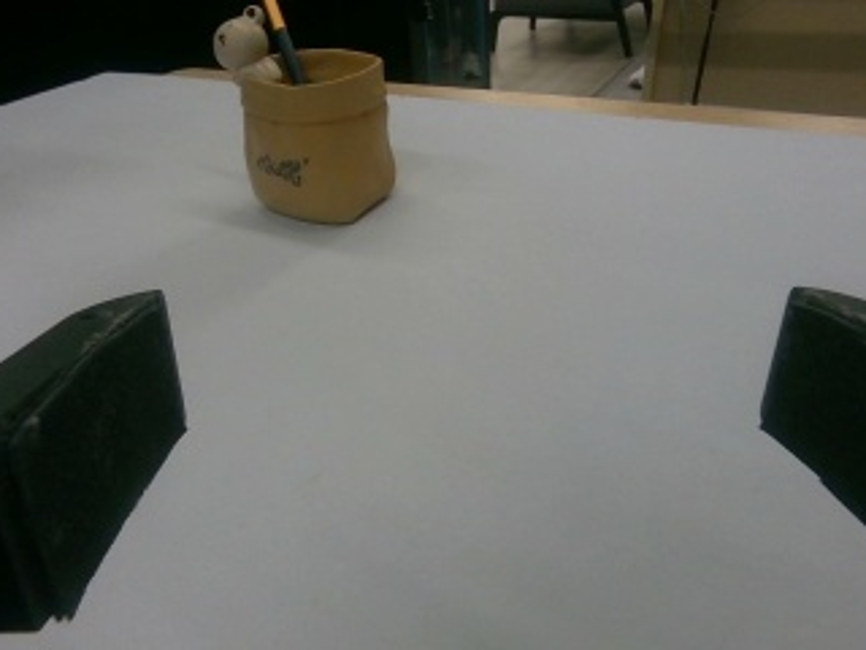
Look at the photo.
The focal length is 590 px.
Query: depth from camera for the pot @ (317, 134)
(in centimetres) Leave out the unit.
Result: 30
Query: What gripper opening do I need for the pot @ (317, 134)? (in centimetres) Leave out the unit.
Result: 8
